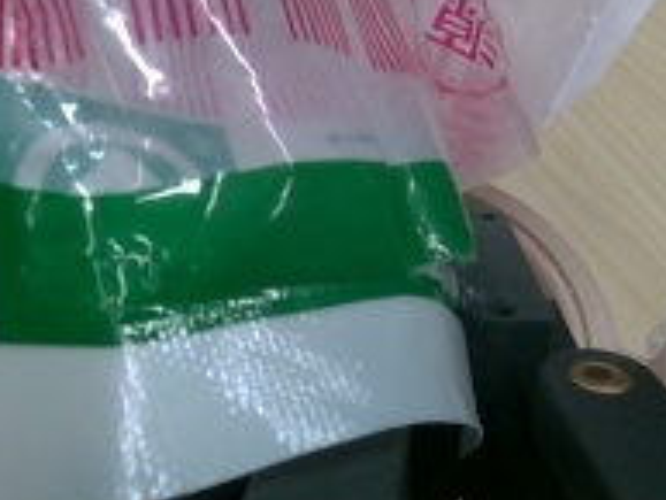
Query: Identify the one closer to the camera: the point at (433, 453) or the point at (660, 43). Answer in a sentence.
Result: It's the point at (433, 453).
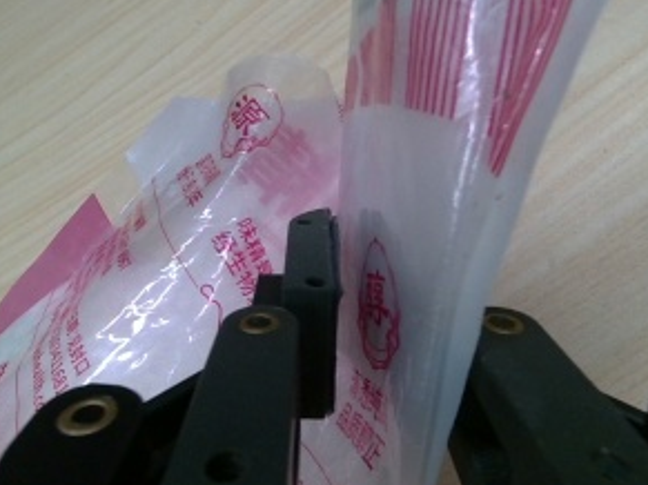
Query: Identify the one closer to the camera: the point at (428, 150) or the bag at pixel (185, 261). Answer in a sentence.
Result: It's the point at (428, 150).
